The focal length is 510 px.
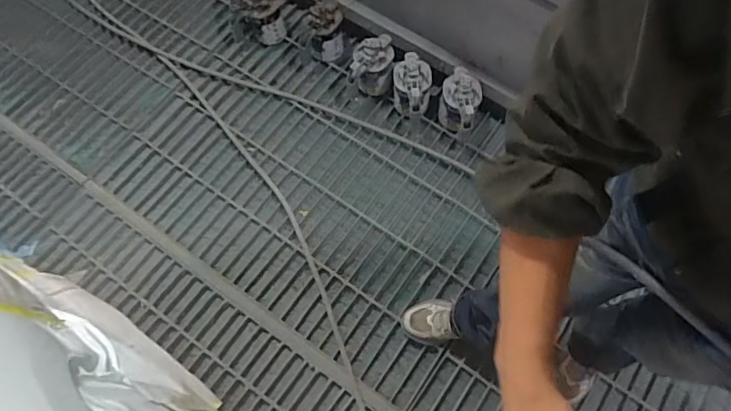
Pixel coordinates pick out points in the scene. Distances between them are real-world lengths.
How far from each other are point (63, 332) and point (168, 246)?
0.437m

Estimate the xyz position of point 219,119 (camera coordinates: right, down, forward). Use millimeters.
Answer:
(-448, -263, 1599)

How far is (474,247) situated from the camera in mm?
1441

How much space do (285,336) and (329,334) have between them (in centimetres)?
11.5

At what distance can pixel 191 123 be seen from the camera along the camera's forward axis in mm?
1608

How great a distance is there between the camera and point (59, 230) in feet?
4.895

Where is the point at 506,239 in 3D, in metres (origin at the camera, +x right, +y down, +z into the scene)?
(0.120, 0.029, 0.431)

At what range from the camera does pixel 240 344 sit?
4.478 ft

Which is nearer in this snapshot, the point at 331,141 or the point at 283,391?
the point at 283,391

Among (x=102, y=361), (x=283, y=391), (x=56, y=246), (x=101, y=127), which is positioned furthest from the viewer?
(x=101, y=127)

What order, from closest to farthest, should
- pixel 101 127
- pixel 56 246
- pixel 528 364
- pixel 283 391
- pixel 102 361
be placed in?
pixel 528 364 → pixel 102 361 → pixel 283 391 → pixel 56 246 → pixel 101 127

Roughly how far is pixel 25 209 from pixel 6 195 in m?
0.081

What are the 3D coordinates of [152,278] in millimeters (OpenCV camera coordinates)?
(-582, 201, 1434)

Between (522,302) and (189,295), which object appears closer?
(522,302)

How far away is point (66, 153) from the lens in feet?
5.317

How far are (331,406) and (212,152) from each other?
0.809 metres

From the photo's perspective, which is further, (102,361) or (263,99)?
(263,99)

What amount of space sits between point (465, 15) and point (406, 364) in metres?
0.931

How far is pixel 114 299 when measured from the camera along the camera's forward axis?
1.411 meters

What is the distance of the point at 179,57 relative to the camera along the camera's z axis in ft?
5.541

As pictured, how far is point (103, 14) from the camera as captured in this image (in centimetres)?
179.5

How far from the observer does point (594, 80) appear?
0.330 m

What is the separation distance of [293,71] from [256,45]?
160 millimetres
